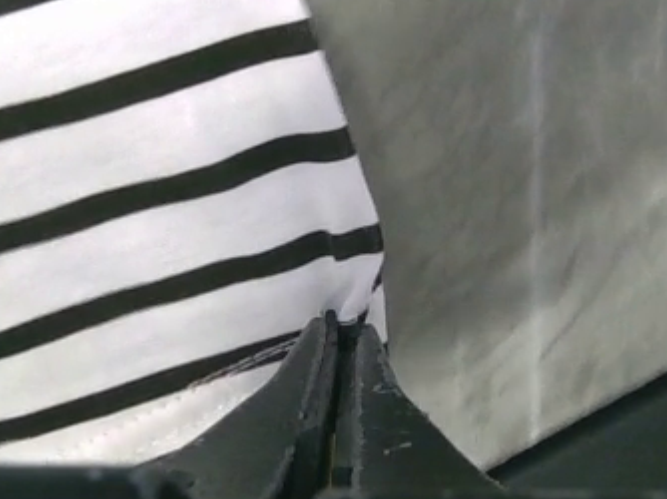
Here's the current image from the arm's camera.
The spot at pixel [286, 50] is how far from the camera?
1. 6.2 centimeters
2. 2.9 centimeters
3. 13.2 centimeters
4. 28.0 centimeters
3
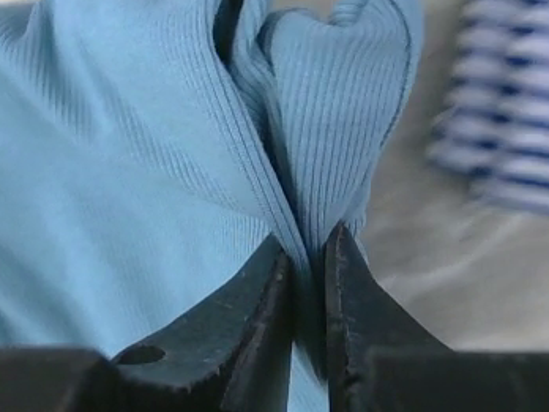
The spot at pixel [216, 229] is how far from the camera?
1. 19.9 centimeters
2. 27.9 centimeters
1
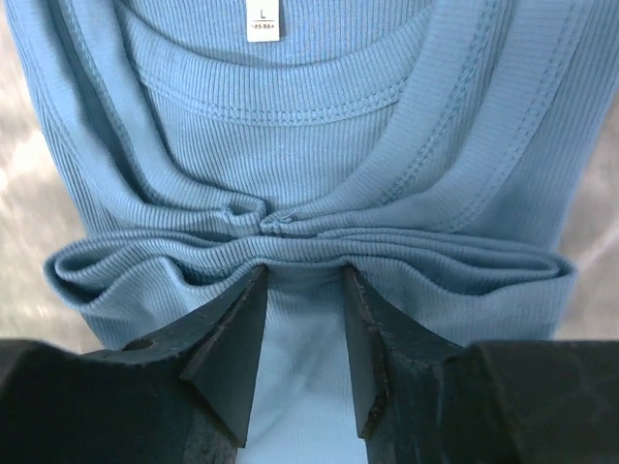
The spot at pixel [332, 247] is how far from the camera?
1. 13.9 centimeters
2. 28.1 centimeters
1
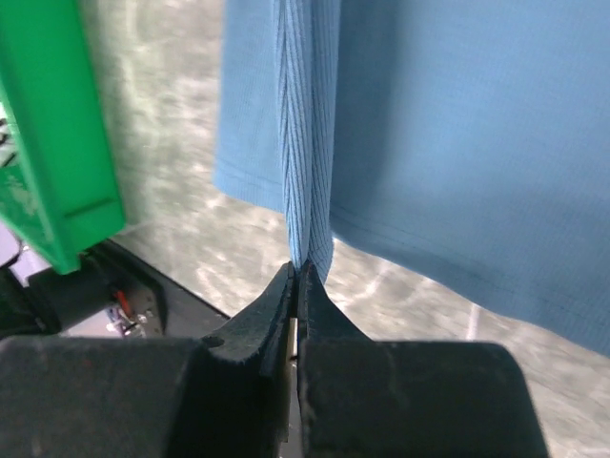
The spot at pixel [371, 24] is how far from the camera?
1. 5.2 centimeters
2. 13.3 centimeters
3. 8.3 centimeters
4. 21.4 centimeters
2
